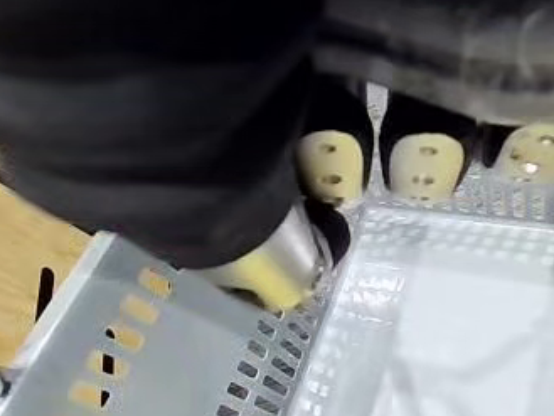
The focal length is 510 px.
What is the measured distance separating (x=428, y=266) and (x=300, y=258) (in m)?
0.29

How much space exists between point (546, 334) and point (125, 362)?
253mm

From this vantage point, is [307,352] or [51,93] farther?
[307,352]

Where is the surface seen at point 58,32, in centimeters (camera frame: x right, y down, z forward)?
(-2.0, -1.6, 5.0)

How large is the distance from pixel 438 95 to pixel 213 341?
0.838 ft

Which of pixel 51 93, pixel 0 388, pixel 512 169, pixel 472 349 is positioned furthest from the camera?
pixel 472 349

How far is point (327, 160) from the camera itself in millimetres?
95

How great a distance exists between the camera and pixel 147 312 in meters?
0.26

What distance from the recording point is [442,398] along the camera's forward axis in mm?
319

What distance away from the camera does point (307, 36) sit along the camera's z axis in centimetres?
6.4

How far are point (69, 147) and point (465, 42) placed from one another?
0.157 feet

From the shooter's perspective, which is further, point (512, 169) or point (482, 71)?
point (512, 169)

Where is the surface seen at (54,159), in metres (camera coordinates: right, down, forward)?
(-0.026, -0.006, 0.064)

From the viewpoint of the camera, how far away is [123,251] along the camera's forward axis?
247 millimetres

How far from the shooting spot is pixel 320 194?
0.10 meters

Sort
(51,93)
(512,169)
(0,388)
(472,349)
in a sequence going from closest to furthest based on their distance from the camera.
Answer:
(51,93) < (512,169) < (0,388) < (472,349)

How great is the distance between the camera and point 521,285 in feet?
1.09

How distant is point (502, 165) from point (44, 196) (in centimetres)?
7.6

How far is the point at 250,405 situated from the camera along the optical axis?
0.33 metres

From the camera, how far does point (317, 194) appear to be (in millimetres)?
103

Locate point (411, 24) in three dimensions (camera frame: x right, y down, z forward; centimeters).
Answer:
(1.7, -2.3, 6.2)

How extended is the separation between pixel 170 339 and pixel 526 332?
0.22 metres

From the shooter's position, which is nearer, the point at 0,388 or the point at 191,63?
the point at 191,63
